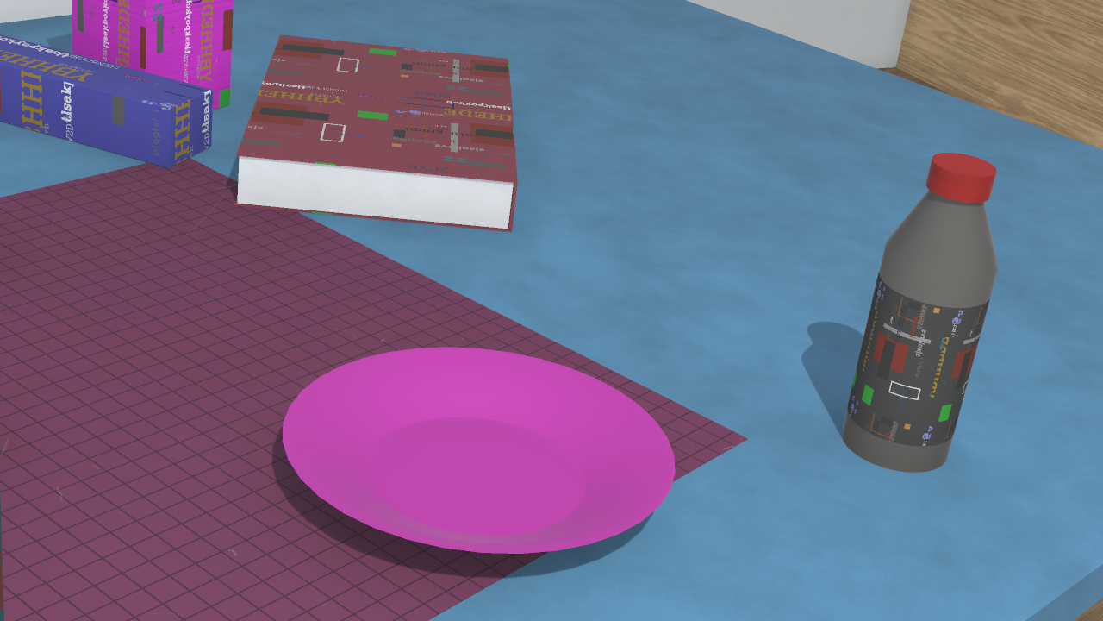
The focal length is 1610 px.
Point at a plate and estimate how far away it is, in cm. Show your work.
Location: (478, 450)
Edge pixels: (282, 425), (674, 474)
Size in the image = sqrt((674 - 282)^2 + (474 - 425)^2) = 395 px
True size ≈ 17.6 cm
Depth = focal length * true size / size in the image = 1610 * 17.6 / 395 = 71.7 cm
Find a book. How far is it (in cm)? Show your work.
Location: (382, 135)
Edge pixels: (249, 119), (515, 144)
Size in the image = sqrt((515 - 249)^2 + (144 - 119)^2) = 267 px
True size ≈ 17.0 cm
Depth = focal length * true size / size in the image = 1610 * 17.0 / 267 = 102.5 cm
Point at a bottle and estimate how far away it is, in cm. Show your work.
Location: (925, 322)
Edge pixels: (888, 468), (966, 155)
Size in the image = sqrt((966 - 888)^2 + (468 - 155)^2) = 323 px
True size ≈ 15.7 cm
Depth = focal length * true size / size in the image = 1610 * 15.7 / 323 = 78.3 cm
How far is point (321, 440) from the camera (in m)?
0.721
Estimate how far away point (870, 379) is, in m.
0.782
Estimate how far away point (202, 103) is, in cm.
103.6
